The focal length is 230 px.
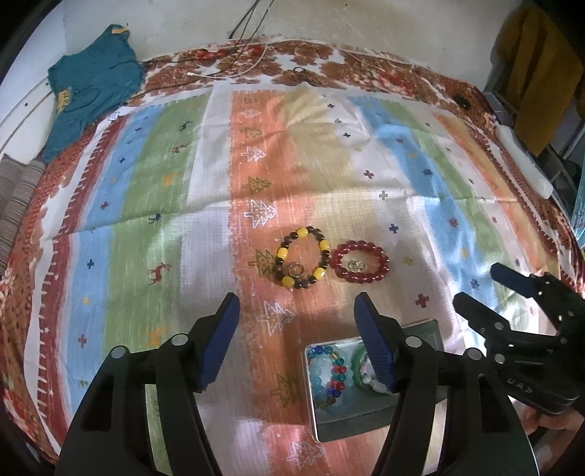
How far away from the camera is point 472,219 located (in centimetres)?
35.0

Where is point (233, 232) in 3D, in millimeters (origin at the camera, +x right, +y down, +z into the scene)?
(-80, -12, 275)

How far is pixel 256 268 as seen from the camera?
0.260 meters

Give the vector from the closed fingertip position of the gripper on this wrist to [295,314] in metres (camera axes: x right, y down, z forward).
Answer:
(-0.001, 0.046, 0.110)

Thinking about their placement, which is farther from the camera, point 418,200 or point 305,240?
point 418,200

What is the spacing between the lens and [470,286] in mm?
279

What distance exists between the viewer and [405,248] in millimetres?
295

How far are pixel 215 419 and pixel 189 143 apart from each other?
42.1 cm

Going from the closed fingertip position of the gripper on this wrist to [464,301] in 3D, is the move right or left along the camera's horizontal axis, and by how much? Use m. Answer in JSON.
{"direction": "right", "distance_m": 0.120}

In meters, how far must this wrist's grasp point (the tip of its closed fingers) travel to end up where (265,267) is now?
0.137

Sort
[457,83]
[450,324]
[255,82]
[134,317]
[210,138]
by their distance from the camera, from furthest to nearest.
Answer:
[457,83] → [255,82] → [210,138] → [450,324] → [134,317]

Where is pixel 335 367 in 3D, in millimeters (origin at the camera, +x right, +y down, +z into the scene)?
(40, 131, 206)

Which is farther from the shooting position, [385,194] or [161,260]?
[385,194]

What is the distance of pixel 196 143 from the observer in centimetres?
35.3

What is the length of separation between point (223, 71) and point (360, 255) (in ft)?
2.175

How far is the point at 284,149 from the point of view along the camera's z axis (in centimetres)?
36.7

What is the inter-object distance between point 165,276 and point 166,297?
0.087 ft

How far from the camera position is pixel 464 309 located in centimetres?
12.2

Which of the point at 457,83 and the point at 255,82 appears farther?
the point at 457,83

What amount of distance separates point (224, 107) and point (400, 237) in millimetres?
440

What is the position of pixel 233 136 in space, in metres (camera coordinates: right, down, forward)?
(-0.116, -0.193, 0.369)

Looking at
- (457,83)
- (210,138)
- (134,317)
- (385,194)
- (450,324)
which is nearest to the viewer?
(134,317)

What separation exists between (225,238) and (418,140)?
493mm

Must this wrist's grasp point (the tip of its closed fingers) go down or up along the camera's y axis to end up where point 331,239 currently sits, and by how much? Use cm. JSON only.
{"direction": "up", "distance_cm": 3.8}

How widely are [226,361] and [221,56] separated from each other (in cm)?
86.8

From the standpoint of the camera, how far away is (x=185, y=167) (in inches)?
12.68

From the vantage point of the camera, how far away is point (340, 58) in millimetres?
610
